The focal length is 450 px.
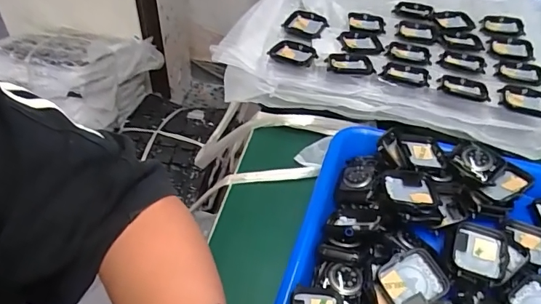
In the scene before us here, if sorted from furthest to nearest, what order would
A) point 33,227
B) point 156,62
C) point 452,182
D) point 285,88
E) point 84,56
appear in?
point 156,62 → point 84,56 → point 285,88 → point 452,182 → point 33,227

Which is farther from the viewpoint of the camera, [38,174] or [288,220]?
[288,220]

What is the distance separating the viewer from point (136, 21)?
1289 mm

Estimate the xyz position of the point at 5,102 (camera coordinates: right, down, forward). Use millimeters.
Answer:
(-165, -31, 280)

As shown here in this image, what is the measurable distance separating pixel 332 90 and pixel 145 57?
38.95 inches

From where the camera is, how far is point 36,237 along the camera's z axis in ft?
0.921

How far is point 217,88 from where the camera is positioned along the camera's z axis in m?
1.721

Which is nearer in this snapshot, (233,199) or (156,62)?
(233,199)

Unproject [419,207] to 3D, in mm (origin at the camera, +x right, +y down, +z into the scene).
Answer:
(115, 43, 346)

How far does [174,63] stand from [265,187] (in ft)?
4.057

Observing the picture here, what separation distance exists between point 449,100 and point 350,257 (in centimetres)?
20.4

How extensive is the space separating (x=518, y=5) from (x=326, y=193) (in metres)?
0.377

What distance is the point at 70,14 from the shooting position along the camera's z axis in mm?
1359

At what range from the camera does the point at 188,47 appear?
169.3cm

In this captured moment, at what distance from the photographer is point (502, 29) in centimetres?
52.7

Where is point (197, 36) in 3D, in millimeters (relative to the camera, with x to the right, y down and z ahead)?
(-272, -428, 1674)

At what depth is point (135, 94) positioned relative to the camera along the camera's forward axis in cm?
128.2

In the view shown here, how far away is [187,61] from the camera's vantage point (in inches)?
66.62

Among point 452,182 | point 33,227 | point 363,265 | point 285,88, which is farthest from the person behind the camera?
point 285,88

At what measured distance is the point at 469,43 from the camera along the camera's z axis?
0.505m

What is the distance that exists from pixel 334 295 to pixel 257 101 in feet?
0.781

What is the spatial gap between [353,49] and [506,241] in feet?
0.792

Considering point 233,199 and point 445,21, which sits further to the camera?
point 445,21
